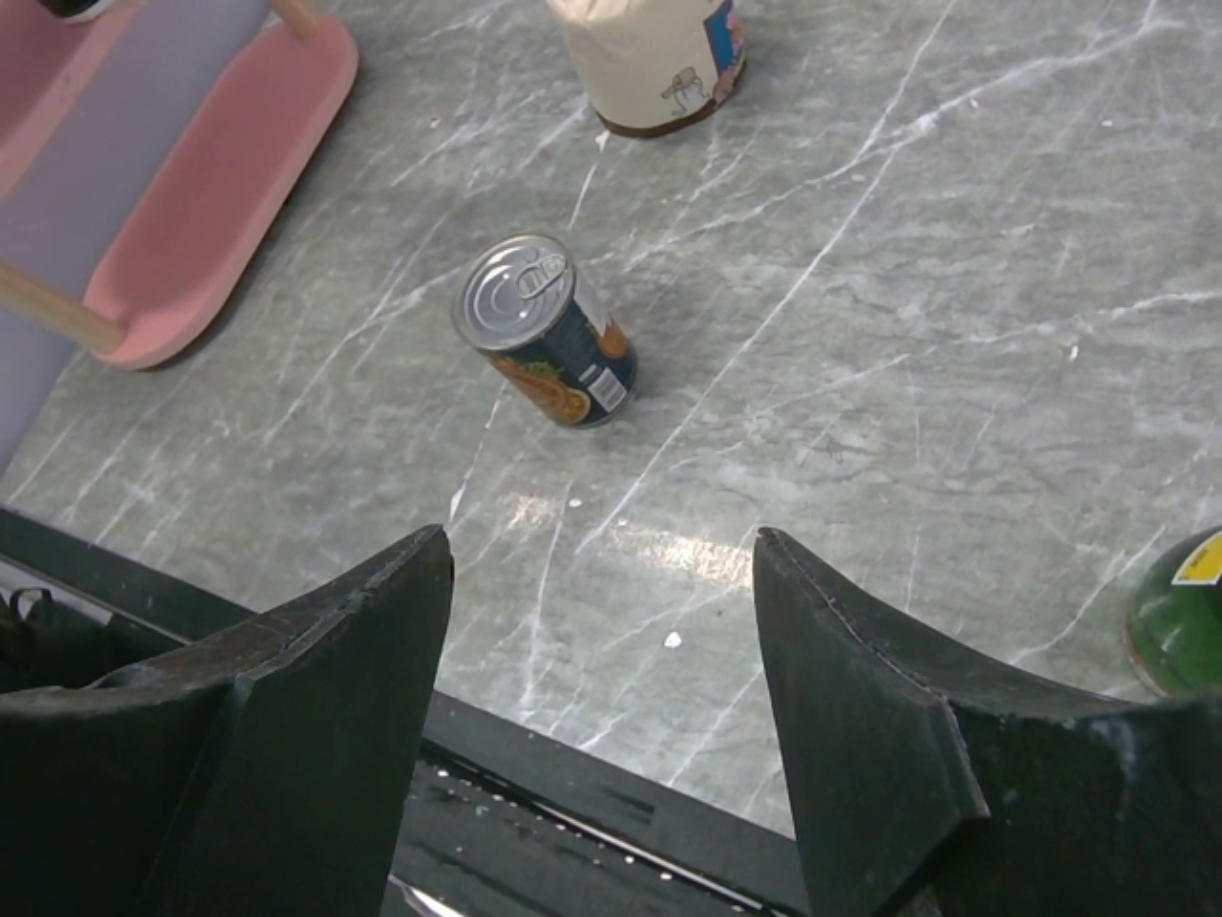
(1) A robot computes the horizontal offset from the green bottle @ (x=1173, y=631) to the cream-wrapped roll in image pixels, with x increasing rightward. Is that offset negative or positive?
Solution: negative
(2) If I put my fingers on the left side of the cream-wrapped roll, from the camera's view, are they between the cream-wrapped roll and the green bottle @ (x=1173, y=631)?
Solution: no
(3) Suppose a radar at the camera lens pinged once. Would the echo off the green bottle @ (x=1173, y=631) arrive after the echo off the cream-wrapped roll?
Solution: no
